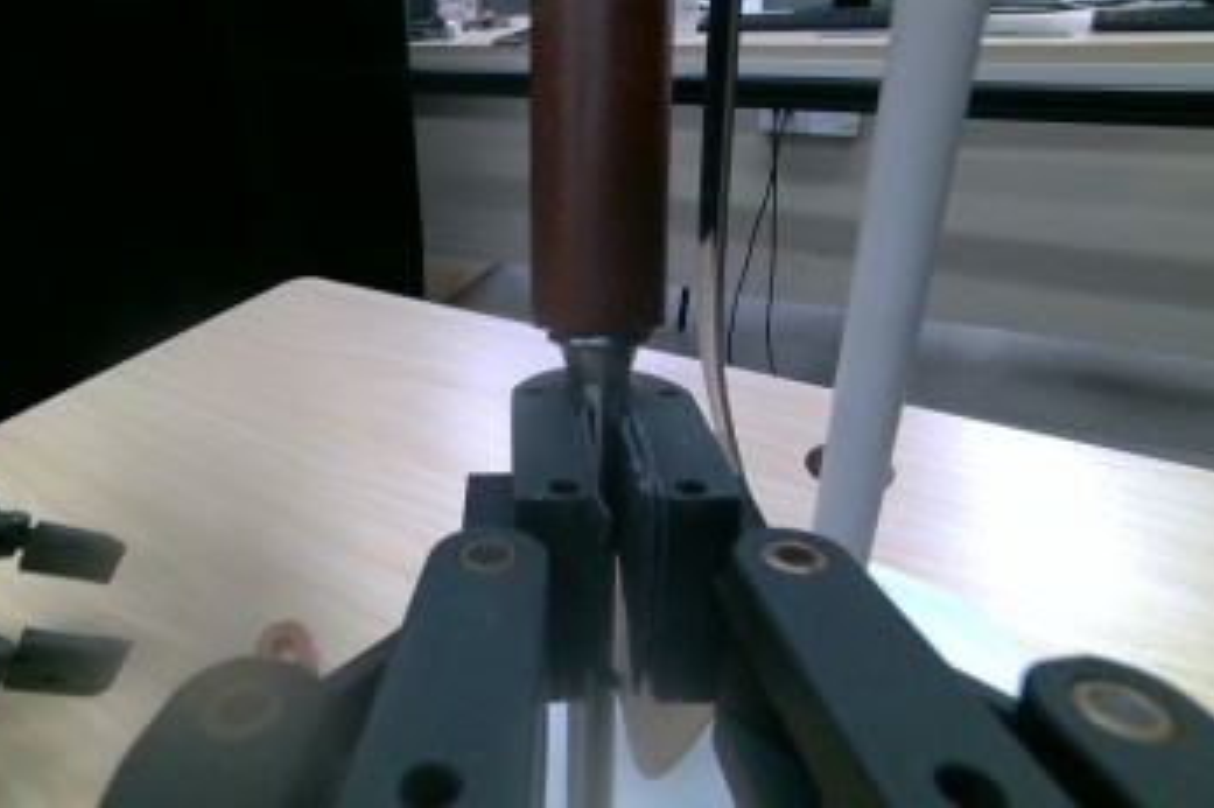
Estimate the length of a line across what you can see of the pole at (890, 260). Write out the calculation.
Actual span ≈ 1.8 cm
Opposite edges: (856, 254), (931, 268)
Span in the image = √((931 − 856)² + (268 − 254)²) = 76 px
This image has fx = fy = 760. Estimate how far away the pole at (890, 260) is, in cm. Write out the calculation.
Distance = focal length × actual span ÷ span in the image = 760 × 1.8 ÷ 76 = 18.0 cm
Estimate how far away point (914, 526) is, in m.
0.395
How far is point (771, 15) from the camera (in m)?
1.601
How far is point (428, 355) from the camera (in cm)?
59.5
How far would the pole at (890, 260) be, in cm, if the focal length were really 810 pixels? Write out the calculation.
Distance = focal length × actual span ÷ span in the image = 810 × 1.8 ÷ 76 = 19.2 cm
